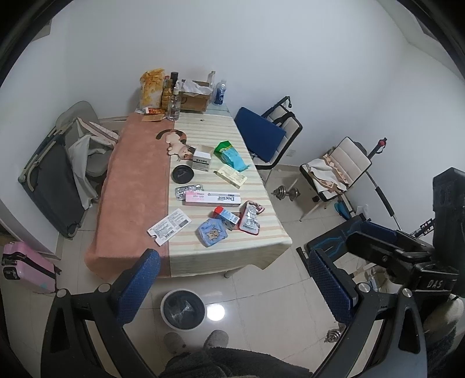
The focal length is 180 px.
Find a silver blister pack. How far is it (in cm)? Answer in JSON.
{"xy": [189, 190], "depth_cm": 67.3}
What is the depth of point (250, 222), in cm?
64.4
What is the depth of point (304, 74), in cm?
112.6
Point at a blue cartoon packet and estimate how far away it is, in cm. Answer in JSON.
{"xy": [211, 233], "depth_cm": 56.5}
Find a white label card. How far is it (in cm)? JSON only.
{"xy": [169, 227], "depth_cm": 55.6}
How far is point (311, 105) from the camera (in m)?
1.403
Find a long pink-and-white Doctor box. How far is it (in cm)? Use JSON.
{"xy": [213, 199], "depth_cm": 65.5}
